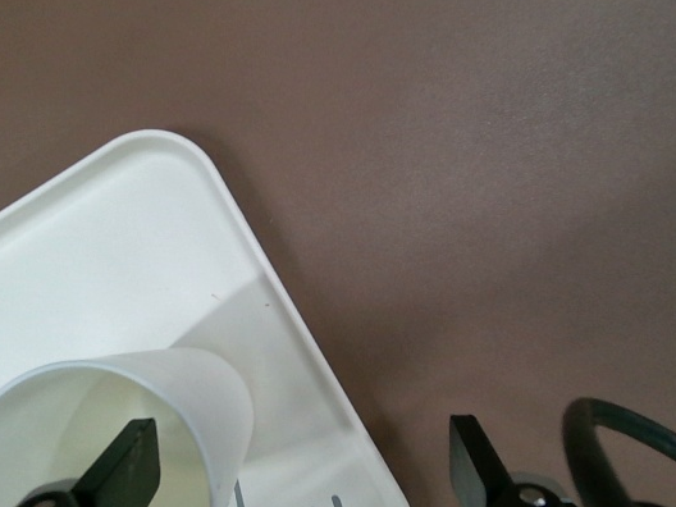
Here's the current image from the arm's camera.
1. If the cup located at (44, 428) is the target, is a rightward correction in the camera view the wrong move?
Yes.
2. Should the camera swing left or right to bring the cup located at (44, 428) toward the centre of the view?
Left.
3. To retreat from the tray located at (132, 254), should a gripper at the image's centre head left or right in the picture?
Right.
